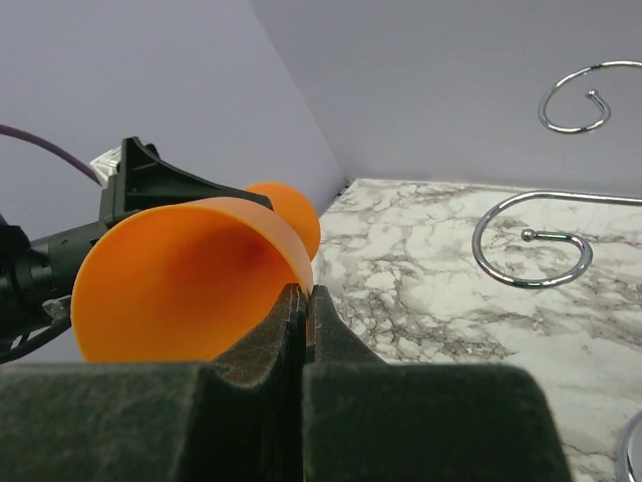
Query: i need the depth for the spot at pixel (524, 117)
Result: 58.7 cm
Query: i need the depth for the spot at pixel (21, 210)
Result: 59.2 cm
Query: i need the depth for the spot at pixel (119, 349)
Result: 14.8 cm
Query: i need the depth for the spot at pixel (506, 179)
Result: 69.4 cm
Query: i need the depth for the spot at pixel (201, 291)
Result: 18.3 cm
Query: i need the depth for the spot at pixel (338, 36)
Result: 69.8 cm
